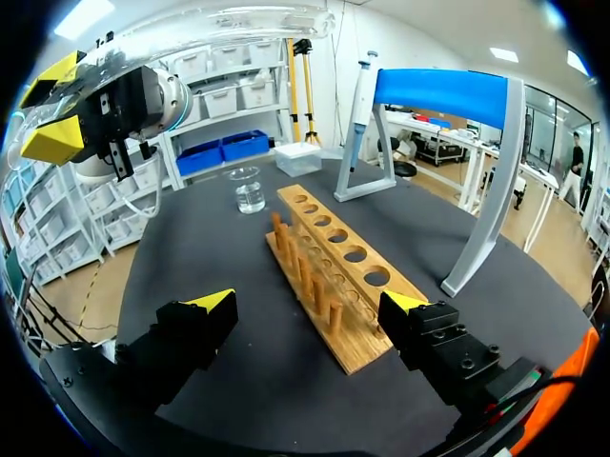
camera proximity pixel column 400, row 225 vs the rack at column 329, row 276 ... The rack at column 329, row 276
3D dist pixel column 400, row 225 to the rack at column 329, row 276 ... 17.8 centimeters
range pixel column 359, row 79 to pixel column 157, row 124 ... 30.9 centimeters
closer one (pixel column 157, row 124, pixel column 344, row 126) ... Pixel column 157, row 124
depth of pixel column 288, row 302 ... 23.1 centimeters
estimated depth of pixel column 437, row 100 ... 18.5 centimeters
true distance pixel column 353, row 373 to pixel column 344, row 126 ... 278.7 centimeters
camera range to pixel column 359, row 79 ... 26.8 centimeters
